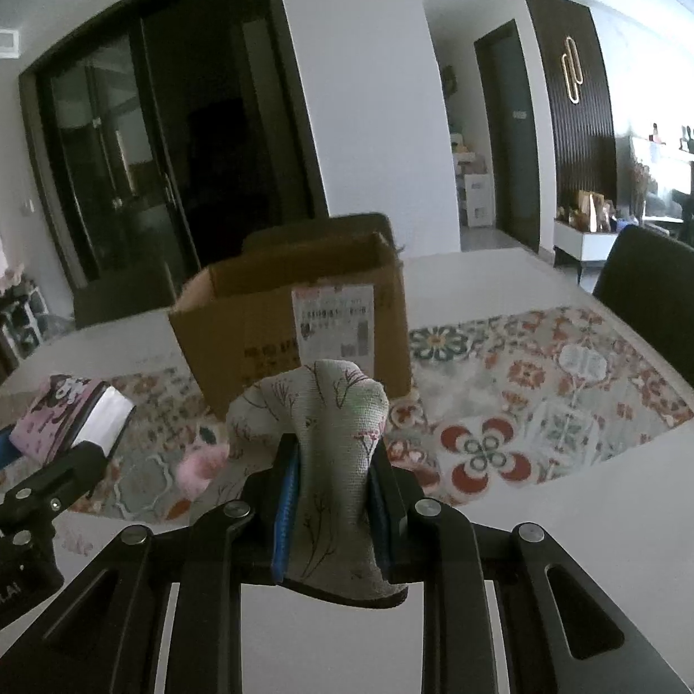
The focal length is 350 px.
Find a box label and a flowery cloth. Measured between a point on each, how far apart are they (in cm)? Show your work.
Box label: pixel (332, 318), depth ≈ 32.3 cm
Flowery cloth: pixel (512, 402), depth ≈ 33.5 cm
Gap in the image plane ≈ 21.4 cm
Depth gap = 33.5 − 32.3 = 1.2 cm
Total distance = √(gap in the image plane² + depth gap²) = √(21.4² + 1.2²) = 21.4 cm
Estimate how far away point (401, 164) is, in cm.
132.5
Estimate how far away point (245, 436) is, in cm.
13.1
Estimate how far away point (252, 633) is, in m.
0.188
